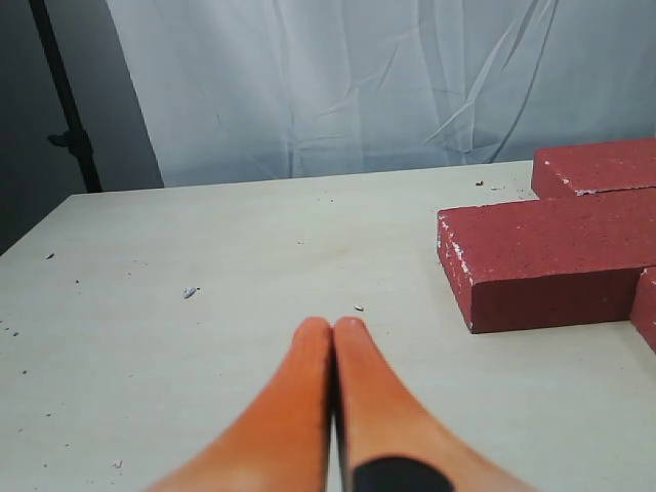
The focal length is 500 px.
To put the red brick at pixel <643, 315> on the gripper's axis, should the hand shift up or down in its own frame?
down
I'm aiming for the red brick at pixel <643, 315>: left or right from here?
right
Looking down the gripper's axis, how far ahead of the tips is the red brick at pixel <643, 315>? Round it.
~9 in
